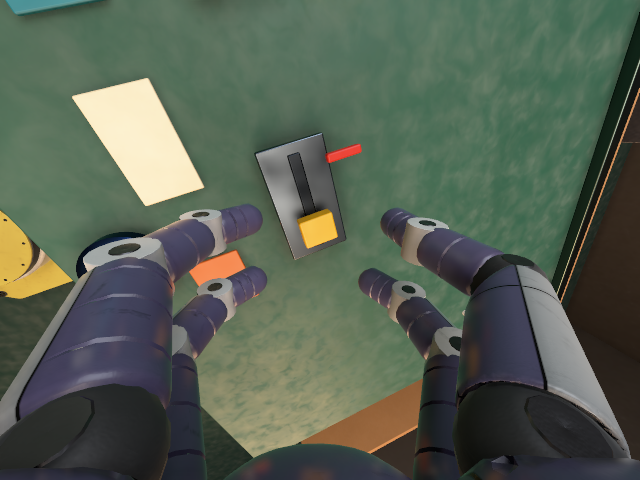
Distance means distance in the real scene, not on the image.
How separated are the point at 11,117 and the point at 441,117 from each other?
554 mm

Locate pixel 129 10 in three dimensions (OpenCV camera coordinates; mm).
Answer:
(-195, -235, 234)

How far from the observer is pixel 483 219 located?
516 mm

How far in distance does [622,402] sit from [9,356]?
421.9 cm

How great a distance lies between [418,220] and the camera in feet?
0.513

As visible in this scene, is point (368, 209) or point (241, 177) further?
point (368, 209)

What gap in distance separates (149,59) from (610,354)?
3923 mm

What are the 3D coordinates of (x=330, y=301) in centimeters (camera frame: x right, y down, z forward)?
(2.2, 13.0, 48.1)

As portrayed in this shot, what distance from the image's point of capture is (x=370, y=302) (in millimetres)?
518

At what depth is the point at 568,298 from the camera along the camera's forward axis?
8.226 ft

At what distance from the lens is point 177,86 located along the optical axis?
0.269m

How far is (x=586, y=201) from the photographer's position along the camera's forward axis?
575 millimetres

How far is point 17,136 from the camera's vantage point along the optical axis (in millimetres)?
247

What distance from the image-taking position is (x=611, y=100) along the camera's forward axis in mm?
479

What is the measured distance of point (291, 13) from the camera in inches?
10.71

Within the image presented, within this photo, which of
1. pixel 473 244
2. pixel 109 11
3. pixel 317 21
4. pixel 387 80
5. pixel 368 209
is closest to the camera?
pixel 473 244

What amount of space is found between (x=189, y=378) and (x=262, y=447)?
0.725 metres

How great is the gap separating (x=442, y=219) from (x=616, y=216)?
8.929ft

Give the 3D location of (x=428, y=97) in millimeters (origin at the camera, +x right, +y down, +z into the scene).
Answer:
(173, -227, 363)

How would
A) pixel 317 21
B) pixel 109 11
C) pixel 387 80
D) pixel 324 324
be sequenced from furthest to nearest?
1. pixel 324 324
2. pixel 387 80
3. pixel 317 21
4. pixel 109 11

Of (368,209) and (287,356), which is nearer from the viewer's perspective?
(368,209)

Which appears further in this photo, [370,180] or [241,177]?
[370,180]

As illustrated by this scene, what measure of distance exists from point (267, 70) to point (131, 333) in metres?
0.329
